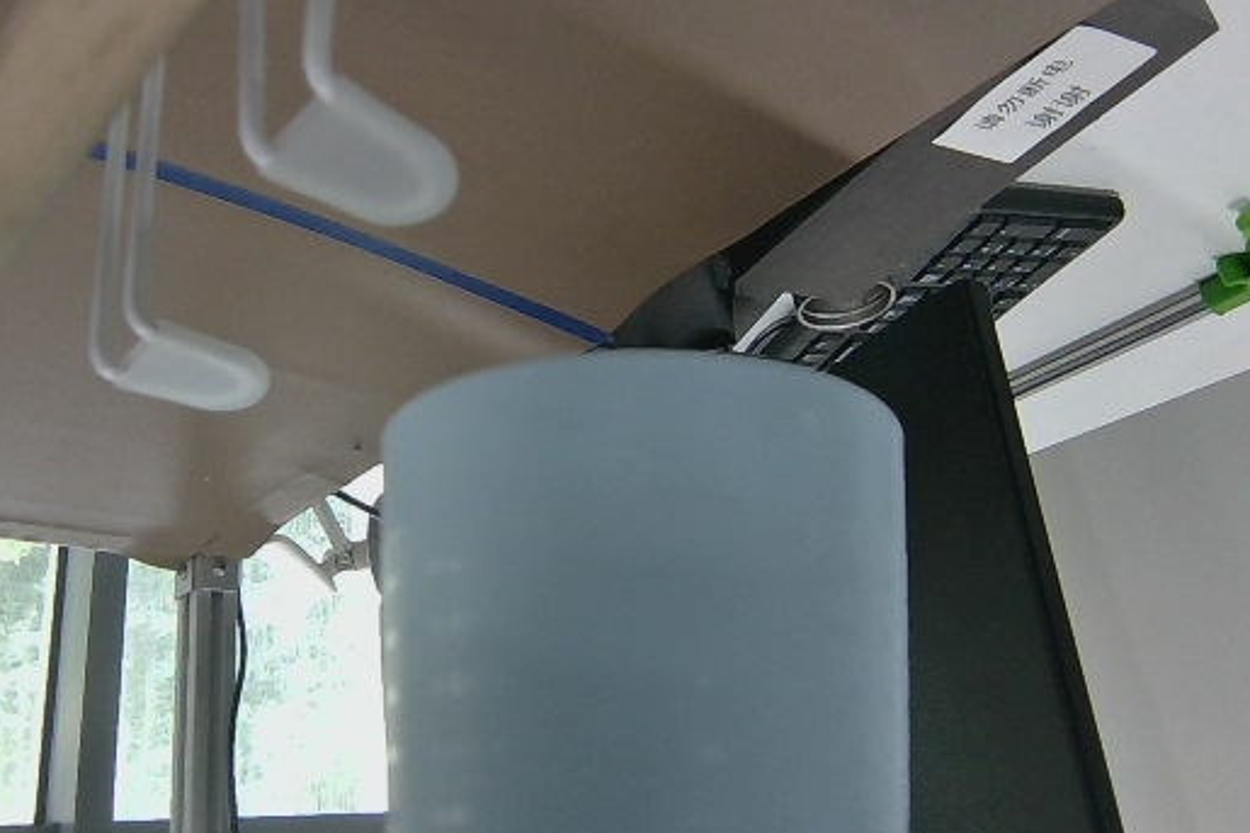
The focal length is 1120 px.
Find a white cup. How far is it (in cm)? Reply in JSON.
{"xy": [644, 550], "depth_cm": 12.1}
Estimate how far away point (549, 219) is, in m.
0.45
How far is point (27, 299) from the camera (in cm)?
46.3
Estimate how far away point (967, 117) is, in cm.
48.1
